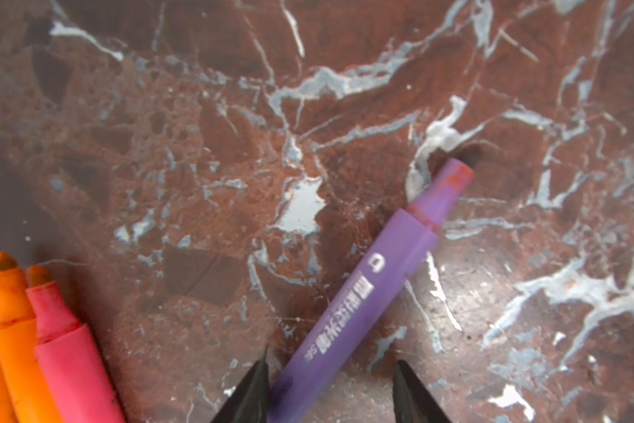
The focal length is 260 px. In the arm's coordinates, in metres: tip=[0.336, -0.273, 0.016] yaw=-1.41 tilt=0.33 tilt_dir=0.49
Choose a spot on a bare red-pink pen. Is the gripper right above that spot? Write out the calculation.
Bare red-pink pen: at (68, 357)
Spot straight below the gripper: (329, 378)
Offset right in the image ≈ -0.101 m
Offset up in the image ≈ 0.003 m
Image right, in the arm's axes = (cos(yaw), sin(yaw)) = (cos(-1.41), sin(-1.41)) = (0.160, -0.987)
Image up, in the arm's axes = (-sin(yaw), cos(yaw)) = (0.987, 0.160)
Move = offset right × image right + offset up × image up = -0.101 × (0.160, -0.987) + 0.003 × (0.987, 0.160) = (-0.013, 0.100) m
New position = tip + move = (0.336, -0.273) + (-0.013, 0.100) = (0.323, -0.173) m
Length of the move = √((-0.013)² + 0.100²) = 0.101 m
Lined up (within 0.02 m)? 0.101 ≥ 0.02, so no
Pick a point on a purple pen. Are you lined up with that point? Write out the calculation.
Purple pen: at (368, 292)
Spot straight below the gripper: (329, 378)
Offset right in the image ≈ 0.013 m
Offset up in the image ≈ 0.033 m
Image right, in the arm's axes = (cos(yaw), sin(yaw)) = (cos(-1.41), sin(-1.41)) = (0.160, -0.987)
Image up, in the arm's axes = (-sin(yaw), cos(yaw)) = (0.987, 0.160)
Move = offset right × image right + offset up × image up = 0.013 × (0.160, -0.987) + 0.033 × (0.987, 0.160) = (0.035, -0.008) m
New position = tip + move = (0.336, -0.273) + (0.035, -0.008) = (0.371, -0.281) m
Length of the move = √(0.035² + (-0.008)²) = 0.036 m
Lined up (within 0.02 m)? 0.036 ≥ 0.02, so no
